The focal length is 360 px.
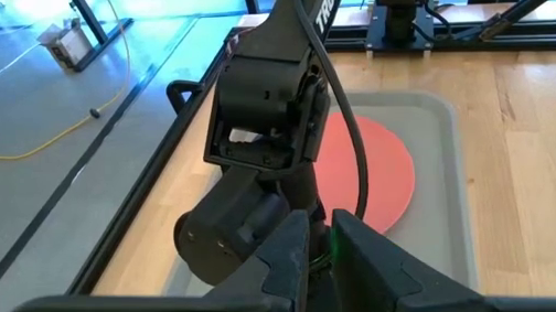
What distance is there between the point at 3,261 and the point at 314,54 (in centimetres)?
198.1

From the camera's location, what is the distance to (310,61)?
25.3 centimetres

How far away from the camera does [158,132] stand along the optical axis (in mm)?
2135

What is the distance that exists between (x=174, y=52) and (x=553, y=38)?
8.559 feet

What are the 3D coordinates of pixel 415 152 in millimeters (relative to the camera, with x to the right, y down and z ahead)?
(204, -5, 527)

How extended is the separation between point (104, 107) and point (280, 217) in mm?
2522

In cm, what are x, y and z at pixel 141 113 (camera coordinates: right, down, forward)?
(-88.0, -27.7, 232.4)

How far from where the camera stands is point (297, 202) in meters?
0.274

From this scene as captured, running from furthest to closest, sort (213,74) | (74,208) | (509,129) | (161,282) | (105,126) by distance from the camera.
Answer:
(105,126) > (74,208) > (213,74) > (509,129) > (161,282)

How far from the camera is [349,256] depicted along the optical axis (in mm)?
82

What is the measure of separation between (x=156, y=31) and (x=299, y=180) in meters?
3.260

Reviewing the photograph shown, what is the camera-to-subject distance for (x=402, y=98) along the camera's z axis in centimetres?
60.1

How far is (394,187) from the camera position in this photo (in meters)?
0.478

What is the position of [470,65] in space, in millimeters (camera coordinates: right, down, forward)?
(352, -165, 647)

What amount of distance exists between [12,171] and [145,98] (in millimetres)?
887

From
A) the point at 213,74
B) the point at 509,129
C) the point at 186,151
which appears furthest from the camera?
the point at 213,74

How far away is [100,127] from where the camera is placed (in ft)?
7.512

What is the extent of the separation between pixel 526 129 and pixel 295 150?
452 mm

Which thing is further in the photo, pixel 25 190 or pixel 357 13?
pixel 25 190

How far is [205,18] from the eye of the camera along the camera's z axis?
3.119 meters

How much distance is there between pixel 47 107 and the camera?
2582mm

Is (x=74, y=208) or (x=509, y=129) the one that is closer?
(x=509, y=129)

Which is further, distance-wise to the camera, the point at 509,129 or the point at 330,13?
the point at 509,129
